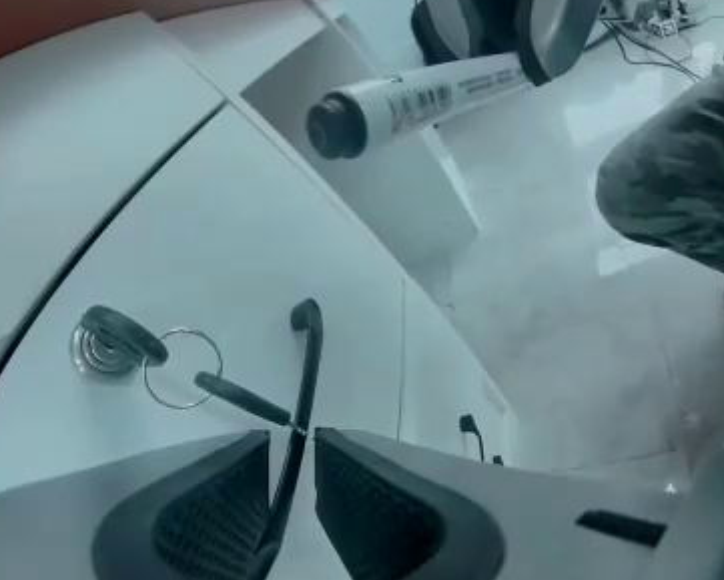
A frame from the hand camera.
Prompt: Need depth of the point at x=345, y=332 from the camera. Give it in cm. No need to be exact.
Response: 19 centimeters

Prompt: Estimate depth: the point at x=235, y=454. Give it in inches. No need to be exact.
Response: 3 inches

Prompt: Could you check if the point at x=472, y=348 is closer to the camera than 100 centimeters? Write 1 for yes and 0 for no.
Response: 1

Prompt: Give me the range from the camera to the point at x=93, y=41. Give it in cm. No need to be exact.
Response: 9 centimeters

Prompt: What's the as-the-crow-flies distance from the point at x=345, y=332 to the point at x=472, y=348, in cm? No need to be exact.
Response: 58 centimeters

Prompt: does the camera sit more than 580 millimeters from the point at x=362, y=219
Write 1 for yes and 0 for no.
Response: 1

